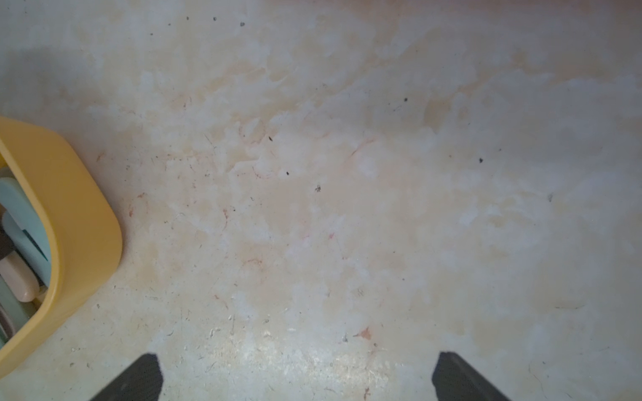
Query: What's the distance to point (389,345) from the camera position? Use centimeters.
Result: 20.5cm
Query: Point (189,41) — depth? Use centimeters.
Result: 21.3cm
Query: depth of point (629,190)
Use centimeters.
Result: 17.8cm
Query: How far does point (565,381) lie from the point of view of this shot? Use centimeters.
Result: 18.9cm
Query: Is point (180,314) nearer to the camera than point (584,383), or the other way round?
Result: point (584,383)
